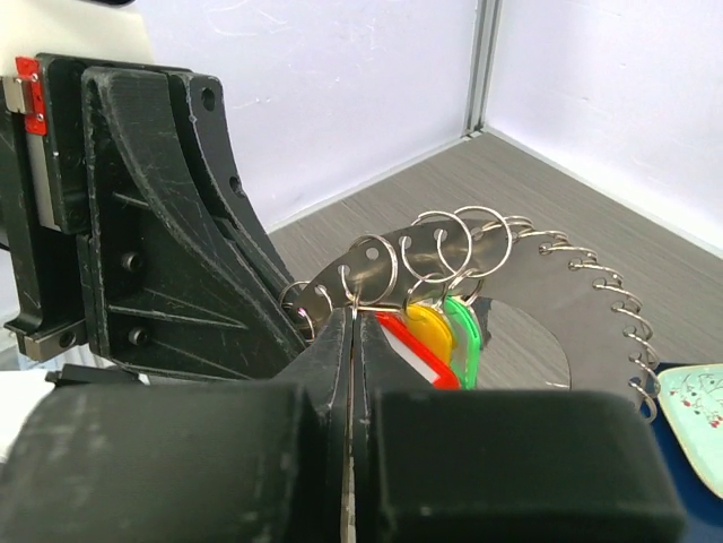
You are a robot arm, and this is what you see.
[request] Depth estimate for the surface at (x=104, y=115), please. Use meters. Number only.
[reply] 0.120
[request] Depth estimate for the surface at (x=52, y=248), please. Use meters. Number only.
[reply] 0.138
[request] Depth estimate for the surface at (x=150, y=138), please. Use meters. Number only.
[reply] 0.130
